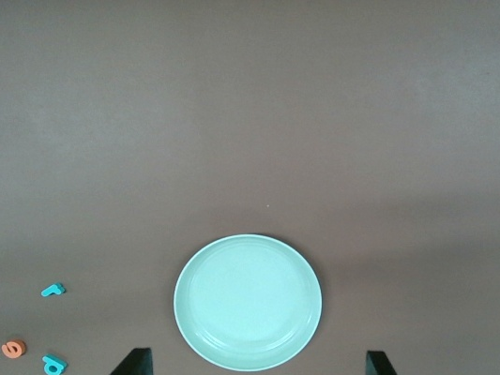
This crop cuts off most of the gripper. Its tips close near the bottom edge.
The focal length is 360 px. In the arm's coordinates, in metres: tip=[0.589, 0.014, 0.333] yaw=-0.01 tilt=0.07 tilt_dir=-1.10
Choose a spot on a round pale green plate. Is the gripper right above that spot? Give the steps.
Round pale green plate: at (248, 295)
Where the gripper would land: (268, 227)
Error right in the image ≈ -0.030 m
Error up in the image ≈ -0.095 m
Image right, in the arm's axes = (cos(yaw), sin(yaw)) = (cos(-0.01), sin(-0.01)) = (1.000, -0.010)
Image up, in the arm's axes = (-sin(yaw), cos(yaw)) = (0.010, 1.000)
Move = error right × image right + error up × image up = -0.030 × (1.000, -0.010) + (-0.095) × (0.010, 1.000) = (-0.031, -0.095) m
Goal = tip + move = (0.589, 0.014) + (-0.031, -0.095) = (0.558, -0.081) m
Length of the move = √((-0.031)² + (-0.095)²) = 0.100 m
Lined up (within 0.02 m)? 0.100 ≥ 0.02, so no
